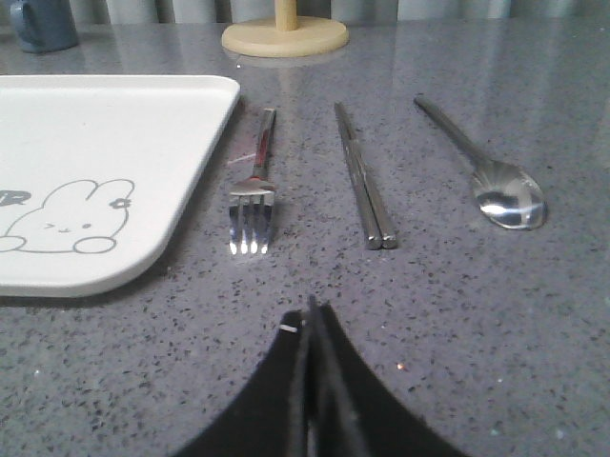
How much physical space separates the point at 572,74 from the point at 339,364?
44.2 cm

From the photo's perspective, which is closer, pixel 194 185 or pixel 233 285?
pixel 233 285

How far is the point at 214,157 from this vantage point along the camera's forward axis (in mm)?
311

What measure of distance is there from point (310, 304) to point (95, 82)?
0.324 metres

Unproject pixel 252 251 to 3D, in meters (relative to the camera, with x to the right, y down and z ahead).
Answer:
(-0.024, 0.017, 0.227)

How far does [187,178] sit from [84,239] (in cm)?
7.1

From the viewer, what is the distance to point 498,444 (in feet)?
0.478

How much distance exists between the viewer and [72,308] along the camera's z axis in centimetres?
19.9

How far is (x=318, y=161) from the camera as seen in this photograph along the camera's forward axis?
0.992 feet

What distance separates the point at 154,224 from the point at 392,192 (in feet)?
0.431

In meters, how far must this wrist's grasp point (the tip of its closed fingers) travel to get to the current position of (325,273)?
0.097

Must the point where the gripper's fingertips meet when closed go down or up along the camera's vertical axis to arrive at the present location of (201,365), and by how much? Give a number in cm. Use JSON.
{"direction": "down", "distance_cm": 2.2}

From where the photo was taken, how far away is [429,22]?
0.616 m

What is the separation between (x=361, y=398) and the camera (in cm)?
7.5

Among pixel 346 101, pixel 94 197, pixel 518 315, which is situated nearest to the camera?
pixel 518 315

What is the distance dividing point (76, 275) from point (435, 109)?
272 mm

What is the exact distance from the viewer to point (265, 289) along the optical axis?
0.205 m

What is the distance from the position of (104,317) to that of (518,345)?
0.163m

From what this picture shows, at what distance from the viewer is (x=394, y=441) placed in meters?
0.063

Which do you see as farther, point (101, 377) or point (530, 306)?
point (530, 306)

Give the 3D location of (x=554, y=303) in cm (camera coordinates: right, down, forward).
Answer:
(10.3, 3.5, 19.4)

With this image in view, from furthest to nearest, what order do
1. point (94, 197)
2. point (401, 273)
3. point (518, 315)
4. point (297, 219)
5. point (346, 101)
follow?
point (346, 101) → point (94, 197) → point (297, 219) → point (401, 273) → point (518, 315)

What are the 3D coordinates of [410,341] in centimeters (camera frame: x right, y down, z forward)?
(4.1, 4.7, 17.9)

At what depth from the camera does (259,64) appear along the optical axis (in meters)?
0.482

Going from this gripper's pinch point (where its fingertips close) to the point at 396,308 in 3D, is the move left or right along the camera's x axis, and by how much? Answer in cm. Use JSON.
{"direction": "right", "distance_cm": 3.6}

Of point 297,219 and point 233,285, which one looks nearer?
point 233,285

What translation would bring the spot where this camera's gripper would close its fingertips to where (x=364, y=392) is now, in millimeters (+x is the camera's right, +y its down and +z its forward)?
(7, -3, -39)
